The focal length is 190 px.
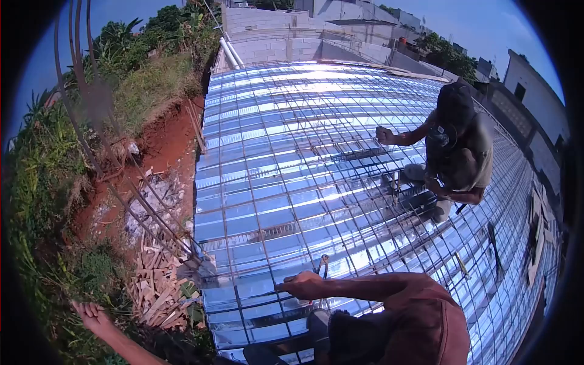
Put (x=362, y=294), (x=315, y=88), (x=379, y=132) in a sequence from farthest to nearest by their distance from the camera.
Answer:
(x=315, y=88) → (x=379, y=132) → (x=362, y=294)

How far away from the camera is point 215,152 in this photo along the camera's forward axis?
3.865ft

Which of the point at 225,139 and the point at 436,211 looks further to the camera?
the point at 225,139

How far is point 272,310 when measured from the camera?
0.551 metres

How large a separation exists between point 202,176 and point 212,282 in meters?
0.571

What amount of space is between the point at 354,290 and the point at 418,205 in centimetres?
82.5

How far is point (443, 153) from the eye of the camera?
0.702 m

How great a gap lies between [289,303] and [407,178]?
0.919 metres

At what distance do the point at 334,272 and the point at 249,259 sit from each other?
349 millimetres

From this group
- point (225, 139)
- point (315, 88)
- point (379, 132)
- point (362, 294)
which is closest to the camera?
point (362, 294)

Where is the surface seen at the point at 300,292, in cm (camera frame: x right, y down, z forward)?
(2.8, 28.0, 43.0)

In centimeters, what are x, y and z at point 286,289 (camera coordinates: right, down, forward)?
(-1.0, 28.4, 45.3)

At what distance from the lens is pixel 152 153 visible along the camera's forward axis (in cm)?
787.6

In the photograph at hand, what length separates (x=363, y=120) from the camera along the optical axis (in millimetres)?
1361

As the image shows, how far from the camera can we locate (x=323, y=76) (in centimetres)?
195.1

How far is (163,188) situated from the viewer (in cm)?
824.0

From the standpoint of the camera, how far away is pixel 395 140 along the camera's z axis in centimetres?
78.8

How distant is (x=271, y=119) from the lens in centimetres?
128.6

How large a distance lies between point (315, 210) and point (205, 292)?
24.37 inches

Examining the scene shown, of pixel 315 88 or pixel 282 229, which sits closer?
pixel 282 229

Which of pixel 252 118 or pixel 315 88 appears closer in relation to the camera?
pixel 252 118

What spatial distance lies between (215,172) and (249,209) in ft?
1.028

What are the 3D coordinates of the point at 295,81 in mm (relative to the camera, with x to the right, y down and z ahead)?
(60, -1109, 1804)
